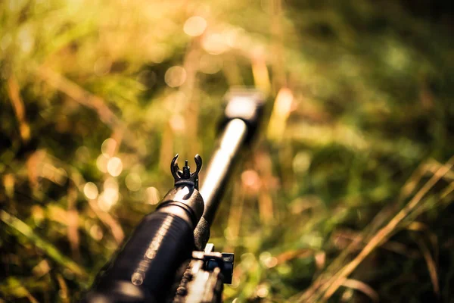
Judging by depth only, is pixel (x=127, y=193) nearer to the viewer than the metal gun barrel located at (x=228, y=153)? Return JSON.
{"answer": false}
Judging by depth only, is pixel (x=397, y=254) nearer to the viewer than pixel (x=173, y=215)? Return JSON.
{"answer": false}
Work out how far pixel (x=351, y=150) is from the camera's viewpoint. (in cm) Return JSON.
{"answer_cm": 55.3}
